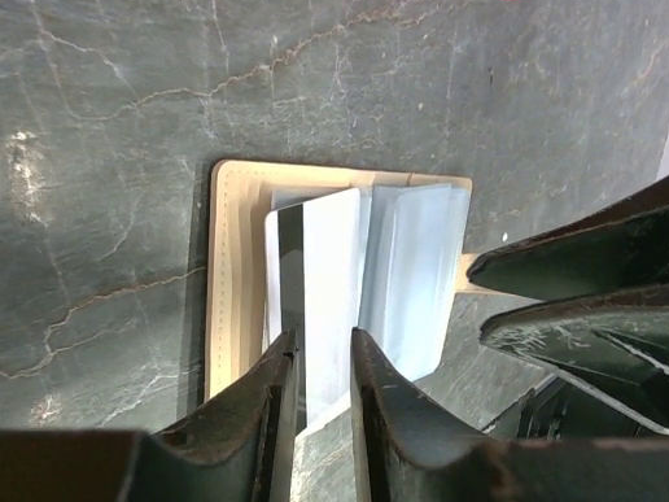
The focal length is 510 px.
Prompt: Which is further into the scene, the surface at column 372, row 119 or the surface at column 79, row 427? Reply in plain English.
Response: In terms of distance to the camera, between the surface at column 372, row 119 and the surface at column 79, row 427 the larger belongs to the surface at column 372, row 119.

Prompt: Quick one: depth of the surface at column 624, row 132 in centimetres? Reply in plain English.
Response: The depth of the surface at column 624, row 132 is 48.8 centimetres.

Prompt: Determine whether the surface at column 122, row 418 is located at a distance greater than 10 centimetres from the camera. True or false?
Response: True

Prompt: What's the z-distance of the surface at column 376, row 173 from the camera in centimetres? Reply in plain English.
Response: Relative to the camera, the surface at column 376, row 173 sits at a depth of 20.4 centimetres.

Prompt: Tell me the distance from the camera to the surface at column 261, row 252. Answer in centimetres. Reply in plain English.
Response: The photo places the surface at column 261, row 252 at a depth of 16.5 centimetres.

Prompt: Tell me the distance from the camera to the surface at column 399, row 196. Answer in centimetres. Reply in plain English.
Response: In camera coordinates, the surface at column 399, row 196 has a depth of 20.9 centimetres.

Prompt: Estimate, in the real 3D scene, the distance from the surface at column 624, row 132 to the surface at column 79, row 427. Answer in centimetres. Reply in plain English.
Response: The distance from the surface at column 624, row 132 to the surface at column 79, row 427 is 51.9 centimetres.

